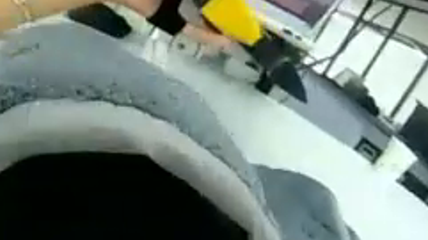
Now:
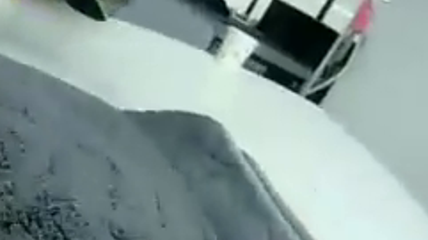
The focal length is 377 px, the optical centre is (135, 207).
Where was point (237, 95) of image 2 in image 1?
[384, 201]
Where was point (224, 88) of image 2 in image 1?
[374, 192]
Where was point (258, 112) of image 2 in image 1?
[402, 224]
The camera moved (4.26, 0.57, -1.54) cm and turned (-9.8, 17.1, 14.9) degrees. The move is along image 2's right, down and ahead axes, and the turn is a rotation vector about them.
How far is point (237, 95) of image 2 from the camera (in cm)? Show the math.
Same point in image 1: (384, 201)
Lens distortion: too large to triangulate
Depth by eye ~ 69.2 cm
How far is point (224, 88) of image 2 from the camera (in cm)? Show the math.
Same point in image 1: (374, 192)
Lens distortion: too large to triangulate
Depth by eye ~ 68.9 cm
